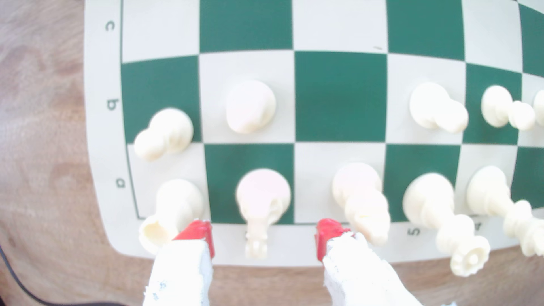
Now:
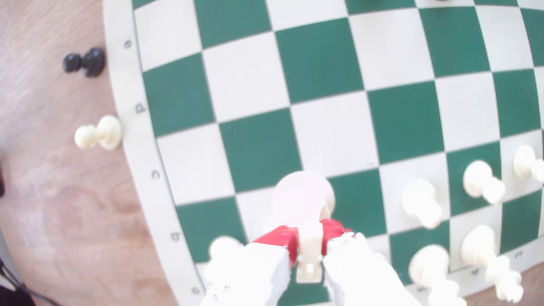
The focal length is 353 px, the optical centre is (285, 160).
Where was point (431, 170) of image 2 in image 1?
[447, 78]
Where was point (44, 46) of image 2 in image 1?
out of view
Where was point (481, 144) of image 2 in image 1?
[504, 69]
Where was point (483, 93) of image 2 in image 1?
[509, 18]
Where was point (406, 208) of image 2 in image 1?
[413, 114]
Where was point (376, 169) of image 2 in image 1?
[384, 56]
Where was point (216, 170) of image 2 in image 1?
[186, 21]
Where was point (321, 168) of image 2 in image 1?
[317, 38]
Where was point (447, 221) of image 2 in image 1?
[458, 147]
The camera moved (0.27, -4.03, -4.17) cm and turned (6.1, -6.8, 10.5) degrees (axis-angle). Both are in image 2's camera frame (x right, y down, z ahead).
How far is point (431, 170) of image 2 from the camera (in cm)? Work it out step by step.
Match in image 1: (447, 78)
Lens distortion: too large to triangulate
Estimated depth: about 16.6 cm
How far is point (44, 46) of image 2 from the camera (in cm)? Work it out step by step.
Match in image 1: out of view, so can't triangulate
Estimated depth: about 17.3 cm
